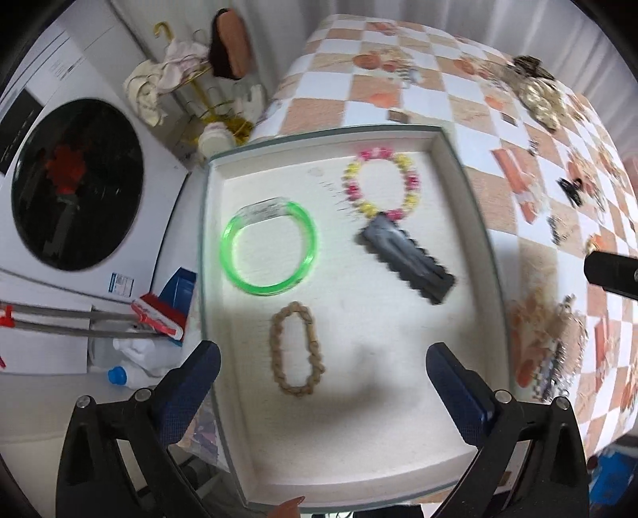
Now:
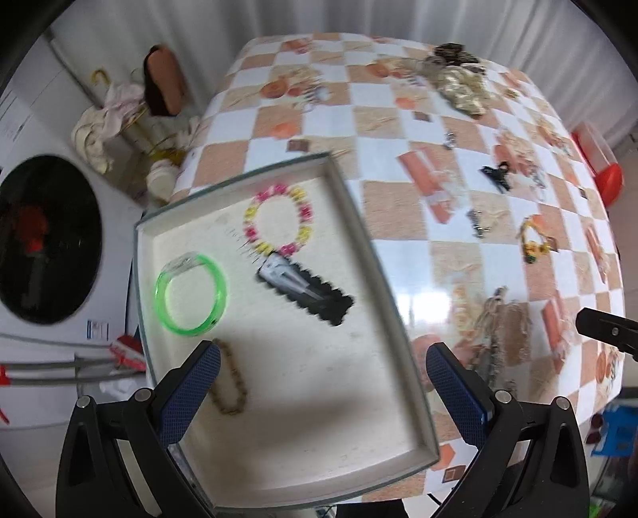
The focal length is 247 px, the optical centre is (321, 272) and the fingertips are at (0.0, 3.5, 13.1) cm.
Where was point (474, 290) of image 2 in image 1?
[550, 293]
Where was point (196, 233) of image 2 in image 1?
[283, 180]
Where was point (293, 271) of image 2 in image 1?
[399, 238]
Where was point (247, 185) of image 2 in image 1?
[349, 141]
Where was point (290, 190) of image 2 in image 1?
[395, 156]
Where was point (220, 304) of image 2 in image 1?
[308, 262]
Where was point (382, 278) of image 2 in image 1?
[492, 263]
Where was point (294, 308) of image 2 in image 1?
[394, 279]
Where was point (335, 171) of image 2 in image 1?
[448, 147]
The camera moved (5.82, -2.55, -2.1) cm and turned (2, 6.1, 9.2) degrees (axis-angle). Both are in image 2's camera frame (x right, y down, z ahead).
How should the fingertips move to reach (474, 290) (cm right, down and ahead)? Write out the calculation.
Same point in image 1: (550, 293)
Lens distortion: too large to triangulate
Depth: about 20.8 cm
Right of the camera: about 14.9 cm
Down from the camera: about 1.8 cm
Offset = (right, down, depth) - fingertips = (14.9, 1.8, 20.8) - (0.0, 3.5, 13.1) = (14.9, -1.7, 7.7) cm
Between the fingers? no
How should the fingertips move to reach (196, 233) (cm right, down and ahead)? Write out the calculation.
Same point in image 1: (283, 180)
Lens distortion: too large to triangulate
Depth: about 22.3 cm
Right of the camera: about -12.6 cm
Down from the camera: about -3.9 cm
Offset = (right, down, depth) - fingertips = (-12.6, -3.9, 22.3) - (0.0, 3.5, 13.1) = (-12.6, -7.4, 9.2) cm
Between the fingers? no
